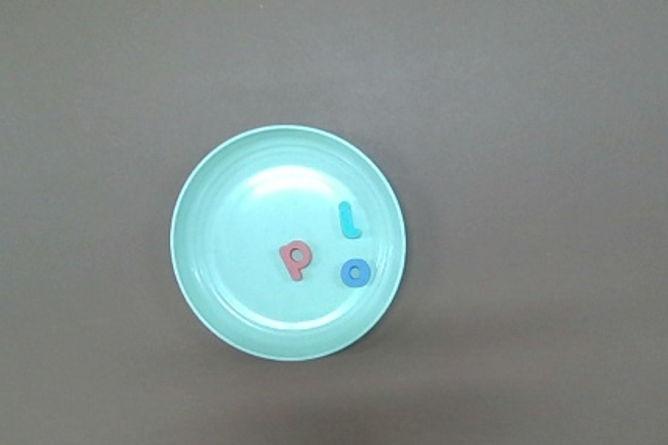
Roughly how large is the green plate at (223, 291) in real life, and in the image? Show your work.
Physical size ≈ 19.8 cm
Edge pixels: (170, 242), (406, 242)
Size in the image = 406 - 170 = 236 px
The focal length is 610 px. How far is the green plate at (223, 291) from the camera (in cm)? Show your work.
Depth = focal length × physical size / size in the image = 610 × 19.8 / 236 = 51.2 cm
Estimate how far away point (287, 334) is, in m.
0.53
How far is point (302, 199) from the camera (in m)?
0.52
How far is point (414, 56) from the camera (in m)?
0.50
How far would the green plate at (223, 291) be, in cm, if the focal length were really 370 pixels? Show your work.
Depth = focal length × physical size / size in the image = 370 × 19.8 / 236 = 31.0 cm
